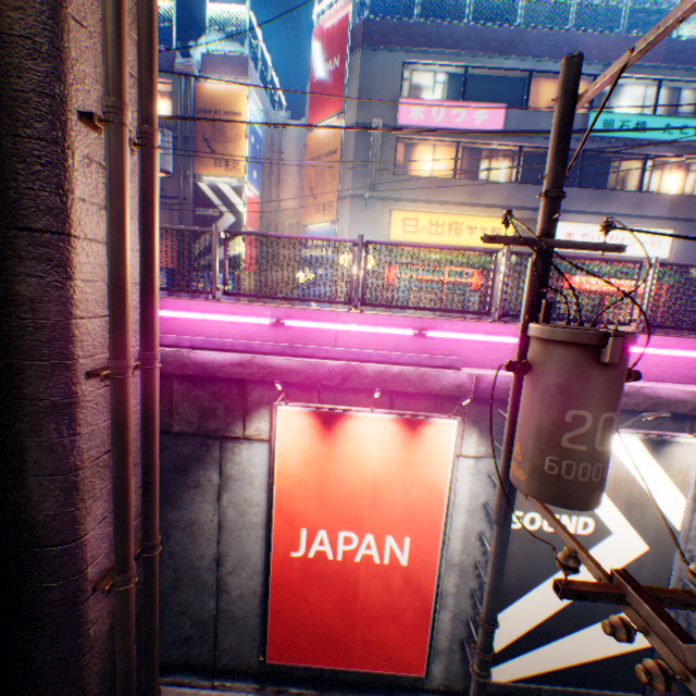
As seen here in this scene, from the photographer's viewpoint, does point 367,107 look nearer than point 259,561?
No

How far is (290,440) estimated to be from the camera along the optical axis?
5.14 meters

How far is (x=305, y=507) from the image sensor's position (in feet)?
17.3

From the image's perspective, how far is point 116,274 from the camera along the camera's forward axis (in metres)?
3.58

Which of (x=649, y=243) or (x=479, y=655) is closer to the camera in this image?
(x=479, y=655)

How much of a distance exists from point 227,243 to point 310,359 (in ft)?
8.82

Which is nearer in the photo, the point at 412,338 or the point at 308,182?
the point at 412,338

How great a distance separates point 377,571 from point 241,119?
20.2 m

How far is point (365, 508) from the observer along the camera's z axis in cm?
526

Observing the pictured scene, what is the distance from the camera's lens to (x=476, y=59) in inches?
580

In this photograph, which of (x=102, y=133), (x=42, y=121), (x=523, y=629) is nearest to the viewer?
(x=42, y=121)

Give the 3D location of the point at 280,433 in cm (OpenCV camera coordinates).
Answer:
(-100, 126, 513)

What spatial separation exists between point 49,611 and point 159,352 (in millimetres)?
2969

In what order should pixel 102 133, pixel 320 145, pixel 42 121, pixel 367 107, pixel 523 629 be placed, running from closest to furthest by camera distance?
pixel 42 121 < pixel 102 133 < pixel 523 629 < pixel 367 107 < pixel 320 145

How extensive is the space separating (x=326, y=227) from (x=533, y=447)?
1517 cm

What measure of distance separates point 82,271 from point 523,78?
1935 centimetres

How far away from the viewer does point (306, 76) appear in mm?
37219

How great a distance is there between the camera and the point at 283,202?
2169 centimetres

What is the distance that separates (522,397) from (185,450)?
5.29 meters

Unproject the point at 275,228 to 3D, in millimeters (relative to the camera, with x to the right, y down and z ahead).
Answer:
(-4481, -7378, 21562)

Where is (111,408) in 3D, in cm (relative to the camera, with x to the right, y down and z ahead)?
(-279, 71, 410)

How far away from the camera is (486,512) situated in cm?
595

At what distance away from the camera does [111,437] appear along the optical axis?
414 centimetres
